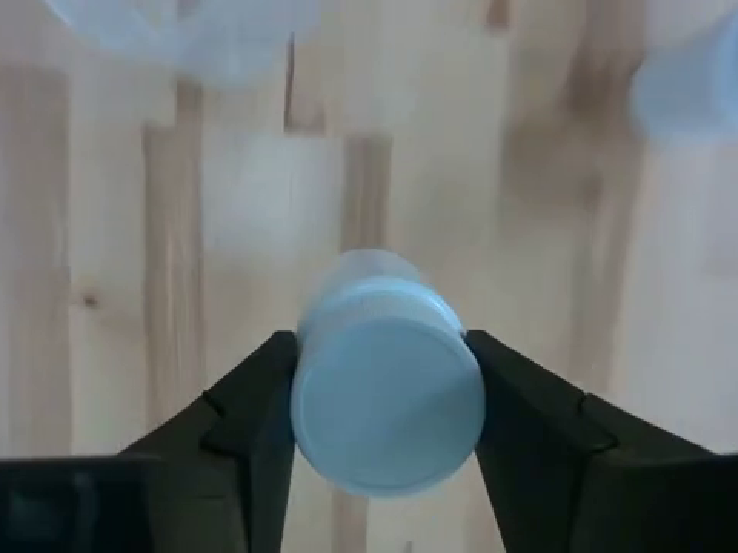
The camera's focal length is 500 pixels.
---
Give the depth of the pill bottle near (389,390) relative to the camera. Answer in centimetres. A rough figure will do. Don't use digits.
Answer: nine centimetres
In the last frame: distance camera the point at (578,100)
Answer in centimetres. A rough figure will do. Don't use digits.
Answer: twenty-one centimetres
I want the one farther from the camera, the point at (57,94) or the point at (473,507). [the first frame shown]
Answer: the point at (473,507)
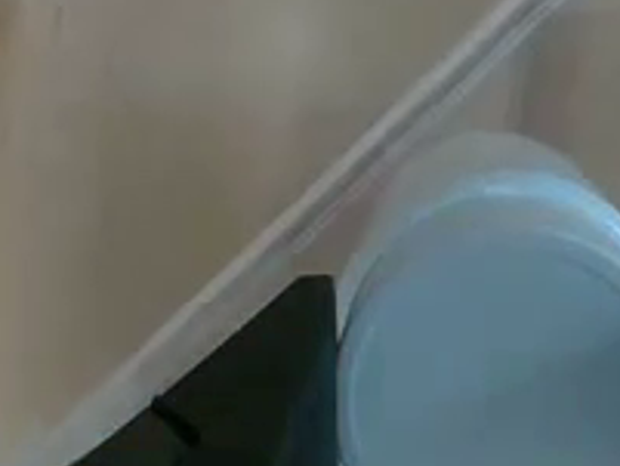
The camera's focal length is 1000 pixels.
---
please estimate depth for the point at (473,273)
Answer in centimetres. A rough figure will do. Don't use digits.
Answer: nine centimetres
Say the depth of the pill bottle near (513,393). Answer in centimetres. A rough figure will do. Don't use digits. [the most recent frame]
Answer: nine centimetres
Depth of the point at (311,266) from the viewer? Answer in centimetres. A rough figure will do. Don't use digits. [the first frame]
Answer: twenty-one centimetres
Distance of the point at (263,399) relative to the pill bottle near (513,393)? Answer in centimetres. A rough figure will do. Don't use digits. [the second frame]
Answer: three centimetres
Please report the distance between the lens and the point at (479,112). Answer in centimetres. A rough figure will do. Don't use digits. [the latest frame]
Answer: eighteen centimetres
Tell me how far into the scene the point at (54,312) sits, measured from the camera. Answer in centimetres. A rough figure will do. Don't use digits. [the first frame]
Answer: twenty centimetres
